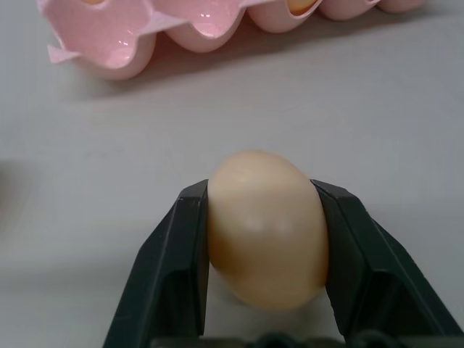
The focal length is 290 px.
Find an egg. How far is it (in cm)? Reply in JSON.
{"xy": [268, 243], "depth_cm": 7.6}
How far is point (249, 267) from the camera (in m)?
0.077
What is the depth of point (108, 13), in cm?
14.8
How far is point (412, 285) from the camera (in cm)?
6.2
